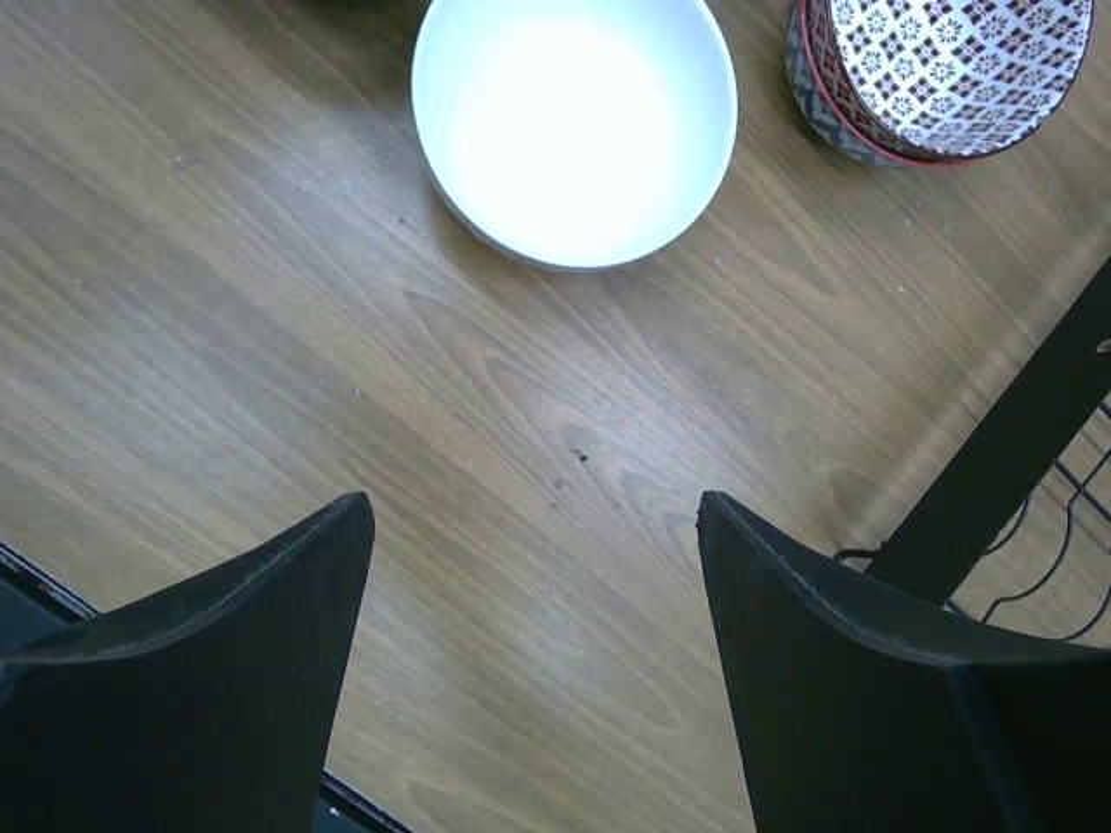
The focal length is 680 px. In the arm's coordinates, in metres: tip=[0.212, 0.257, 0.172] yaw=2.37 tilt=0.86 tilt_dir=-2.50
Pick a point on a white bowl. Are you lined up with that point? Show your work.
White bowl: pixel (577, 120)
Spot straight below the gripper: (482, 457)
Offset right in the picture ~ 0.034 m
Offset up in the picture ~ 0.132 m
Picture right, in the arm's axes = (cos(yaw), sin(yaw)) = (cos(2.37), sin(2.37)) = (-0.717, 0.697)
Picture up, in the arm's axes = (-sin(yaw), cos(yaw)) = (-0.697, -0.717)
Move = offset right * picture right + offset up * picture up = 0.034 * (-0.717, 0.697) + 0.132 * (-0.697, -0.717) = (-0.116, -0.071) m
Target = tip + move = (0.212, 0.257) + (-0.116, -0.071) = (0.096, 0.186) m
Length of the move = sqrt((-0.116)**2 + (-0.071)**2) = 0.136 m
Lined up (within 0.02 m)? 0.136 >= 0.02, so no
